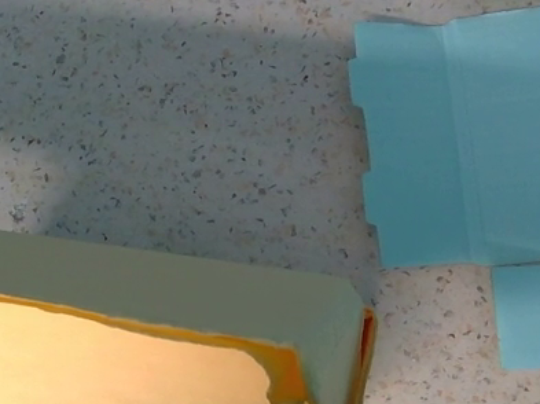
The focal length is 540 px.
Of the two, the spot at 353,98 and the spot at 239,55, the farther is the spot at 239,55.
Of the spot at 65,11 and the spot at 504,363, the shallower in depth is the spot at 504,363.
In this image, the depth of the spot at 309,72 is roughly 22.6 centimeters.
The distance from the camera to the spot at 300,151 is 22.1 centimeters.
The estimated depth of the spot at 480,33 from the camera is 21.2 centimeters.
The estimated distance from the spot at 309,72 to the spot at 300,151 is 3.4 centimeters.
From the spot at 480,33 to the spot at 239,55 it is 9.9 centimeters.
